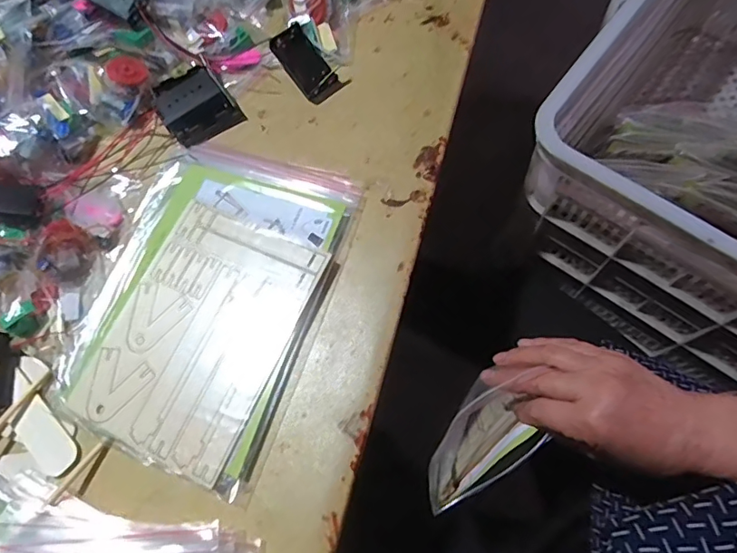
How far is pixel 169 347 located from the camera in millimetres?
373

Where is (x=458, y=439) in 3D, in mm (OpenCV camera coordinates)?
(69, 126, 404)

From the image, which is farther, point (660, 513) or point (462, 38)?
point (462, 38)

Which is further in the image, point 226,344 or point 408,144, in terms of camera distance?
point 408,144

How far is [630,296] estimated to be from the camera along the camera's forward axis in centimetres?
65.5

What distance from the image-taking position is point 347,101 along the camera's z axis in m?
0.444

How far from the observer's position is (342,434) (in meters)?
0.353

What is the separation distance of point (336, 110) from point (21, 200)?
265 millimetres

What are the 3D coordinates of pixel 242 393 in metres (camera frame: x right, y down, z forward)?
(-0.088, 0.082, 0.358)

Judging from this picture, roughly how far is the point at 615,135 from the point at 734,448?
1.367ft

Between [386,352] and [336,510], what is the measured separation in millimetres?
109

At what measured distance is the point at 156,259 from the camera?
0.399 metres

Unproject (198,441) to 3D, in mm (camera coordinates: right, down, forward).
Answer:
(-116, 111, 348)

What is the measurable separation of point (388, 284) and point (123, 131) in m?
0.275

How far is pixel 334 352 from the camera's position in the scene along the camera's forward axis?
1.219 feet

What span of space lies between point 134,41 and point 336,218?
0.249m

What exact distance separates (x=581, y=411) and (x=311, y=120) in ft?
1.023

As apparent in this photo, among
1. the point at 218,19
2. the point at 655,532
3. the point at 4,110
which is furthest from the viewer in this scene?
the point at 218,19

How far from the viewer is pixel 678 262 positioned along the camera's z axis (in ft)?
1.788

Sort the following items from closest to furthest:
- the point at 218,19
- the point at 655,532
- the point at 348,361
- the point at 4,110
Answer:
the point at 655,532
the point at 348,361
the point at 4,110
the point at 218,19

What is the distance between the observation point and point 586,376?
0.366m

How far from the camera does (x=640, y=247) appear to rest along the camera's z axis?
564mm
